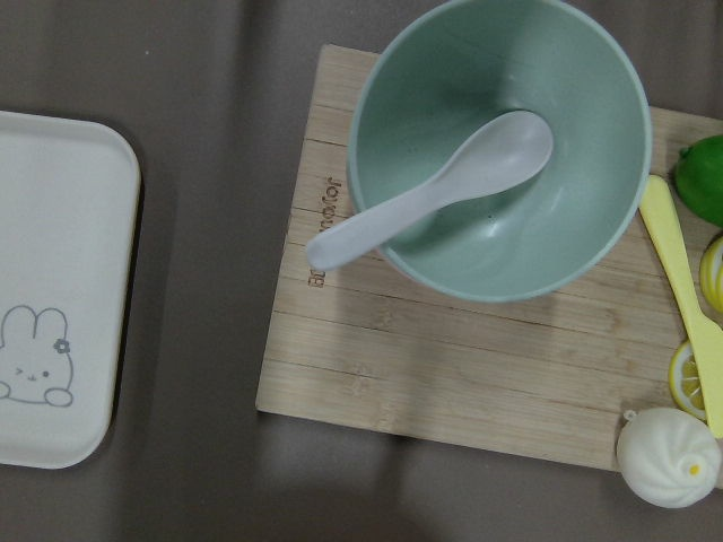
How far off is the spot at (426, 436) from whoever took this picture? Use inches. About 13.1 inches from the camera.
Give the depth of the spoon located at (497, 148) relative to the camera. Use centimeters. 27.0 centimeters, roughly.
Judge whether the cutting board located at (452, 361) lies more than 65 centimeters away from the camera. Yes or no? no
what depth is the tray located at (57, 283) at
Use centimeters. It's roughly 33.7 centimeters from the lens.
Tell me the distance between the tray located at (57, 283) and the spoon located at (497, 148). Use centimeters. My estimate is 28.4 centimeters.
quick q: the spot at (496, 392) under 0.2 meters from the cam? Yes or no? no
